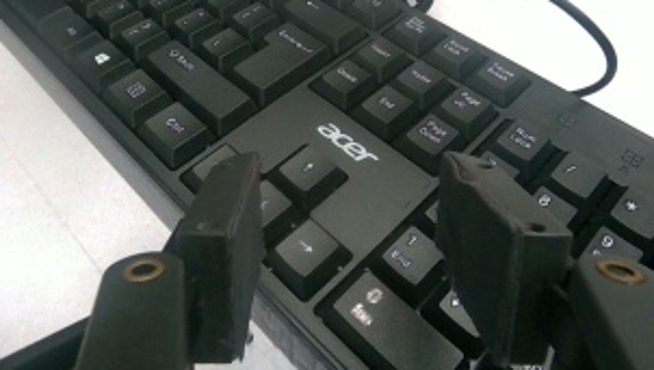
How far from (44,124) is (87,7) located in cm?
5.3

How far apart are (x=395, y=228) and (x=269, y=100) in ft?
0.21

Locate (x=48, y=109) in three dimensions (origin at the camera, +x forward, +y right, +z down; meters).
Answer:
(0.182, -0.111, -0.030)

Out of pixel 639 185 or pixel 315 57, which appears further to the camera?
pixel 315 57

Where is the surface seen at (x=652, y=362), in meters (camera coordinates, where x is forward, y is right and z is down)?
(0.053, 0.035, 0.019)

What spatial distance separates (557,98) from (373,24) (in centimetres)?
7.4

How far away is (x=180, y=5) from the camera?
19.0 centimetres

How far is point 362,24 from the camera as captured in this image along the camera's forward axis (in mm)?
191

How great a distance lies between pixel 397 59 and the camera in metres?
0.17

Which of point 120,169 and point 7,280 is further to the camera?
point 120,169

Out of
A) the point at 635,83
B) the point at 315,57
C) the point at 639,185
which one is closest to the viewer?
the point at 639,185

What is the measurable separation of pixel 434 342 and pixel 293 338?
3.7cm

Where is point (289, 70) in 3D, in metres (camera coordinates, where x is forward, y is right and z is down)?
(0.169, -0.014, -0.042)

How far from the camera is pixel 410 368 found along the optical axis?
0.372 ft

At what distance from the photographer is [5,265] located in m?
0.14

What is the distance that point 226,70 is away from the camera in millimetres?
174

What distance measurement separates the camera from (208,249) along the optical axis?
71mm

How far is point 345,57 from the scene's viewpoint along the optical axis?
177 millimetres

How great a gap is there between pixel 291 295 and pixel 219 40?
0.10m

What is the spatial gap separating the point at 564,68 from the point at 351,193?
0.13 meters

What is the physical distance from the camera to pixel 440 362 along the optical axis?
0.376ft

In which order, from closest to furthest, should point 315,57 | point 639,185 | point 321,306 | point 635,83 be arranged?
point 321,306 → point 639,185 → point 315,57 → point 635,83

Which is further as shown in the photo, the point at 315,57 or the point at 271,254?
the point at 315,57
